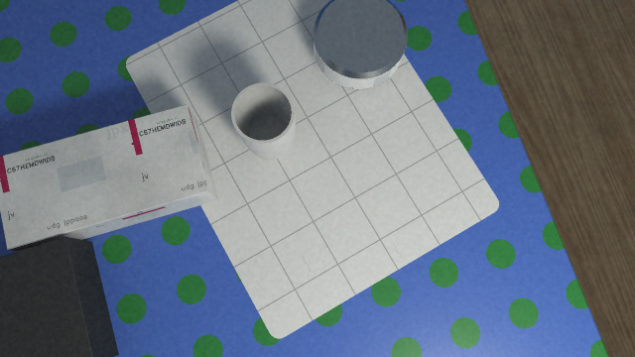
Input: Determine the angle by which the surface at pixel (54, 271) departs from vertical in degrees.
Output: 90 deg.
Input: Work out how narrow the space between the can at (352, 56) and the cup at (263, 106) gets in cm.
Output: 5.3 cm.
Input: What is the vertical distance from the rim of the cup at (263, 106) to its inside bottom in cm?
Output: 7.0 cm.
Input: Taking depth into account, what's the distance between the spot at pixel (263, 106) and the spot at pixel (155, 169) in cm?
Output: 10.8 cm.
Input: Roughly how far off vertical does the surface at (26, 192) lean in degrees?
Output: 90 deg.
